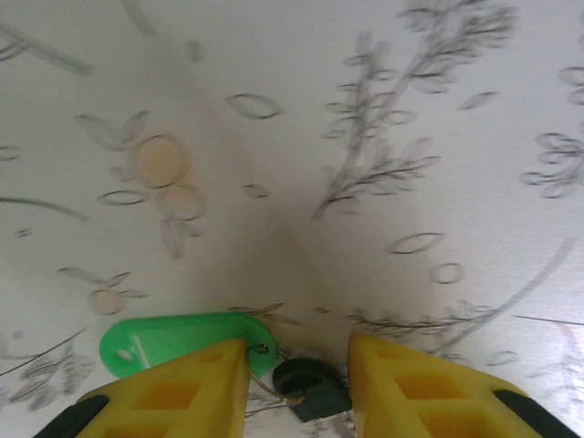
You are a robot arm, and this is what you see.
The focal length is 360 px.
1. How far away from the viewer does the spot at x=409, y=187 sit? Reply in plain English.
Maybe 7.4 cm.
2. Need depth of the spot at x=168, y=75 from the camera. Reply in plain English.
I'd say 6.9 cm.
3. Range to the spot at x=470, y=330? Reply in plain English.
Estimated at 8.7 cm.
4. If you measured from the camera, how much farther would the spot at x=112, y=340 be than the spot at x=43, y=114? Reply in plain English.
By about 2.2 cm.
5. What's the camera depth reading for the spot at x=58, y=179? Reply in plain English.
I'd say 7.9 cm.
